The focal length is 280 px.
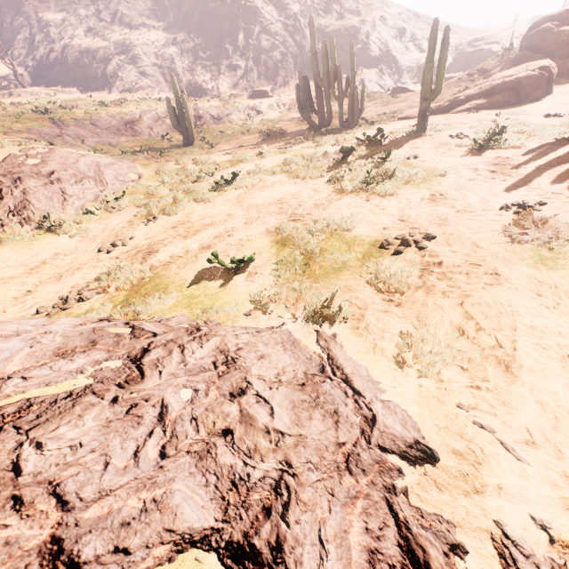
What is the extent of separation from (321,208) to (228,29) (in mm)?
55045

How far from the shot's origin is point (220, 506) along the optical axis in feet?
3.18

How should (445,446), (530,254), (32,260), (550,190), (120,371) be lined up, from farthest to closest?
(32,260)
(550,190)
(530,254)
(445,446)
(120,371)

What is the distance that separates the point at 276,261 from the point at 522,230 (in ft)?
11.6

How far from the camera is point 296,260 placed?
4453 mm

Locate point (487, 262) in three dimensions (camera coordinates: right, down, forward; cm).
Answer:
(271, -29, 379)

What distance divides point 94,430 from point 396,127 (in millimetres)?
16469

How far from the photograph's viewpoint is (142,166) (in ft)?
46.5

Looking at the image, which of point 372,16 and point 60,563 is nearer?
point 60,563

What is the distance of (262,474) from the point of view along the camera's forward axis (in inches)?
45.1

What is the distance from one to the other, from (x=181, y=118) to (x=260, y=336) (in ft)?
69.9

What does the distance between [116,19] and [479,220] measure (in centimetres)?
7402

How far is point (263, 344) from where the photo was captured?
2.31m

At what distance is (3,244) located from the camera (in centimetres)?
766

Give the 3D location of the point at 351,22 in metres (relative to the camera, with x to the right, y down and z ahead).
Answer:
(9.87, -38.51, 41.84)

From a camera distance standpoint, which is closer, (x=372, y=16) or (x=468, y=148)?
(x=468, y=148)

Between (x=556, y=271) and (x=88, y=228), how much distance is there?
32.6 ft

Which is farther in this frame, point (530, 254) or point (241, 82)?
point (241, 82)

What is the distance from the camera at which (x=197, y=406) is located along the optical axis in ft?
4.54

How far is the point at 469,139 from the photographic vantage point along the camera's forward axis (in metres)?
9.77

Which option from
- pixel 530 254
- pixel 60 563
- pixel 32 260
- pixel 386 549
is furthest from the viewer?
pixel 32 260

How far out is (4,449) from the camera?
3.08ft

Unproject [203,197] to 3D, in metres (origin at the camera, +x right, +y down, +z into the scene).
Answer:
(-2.50, -2.67, 8.76)
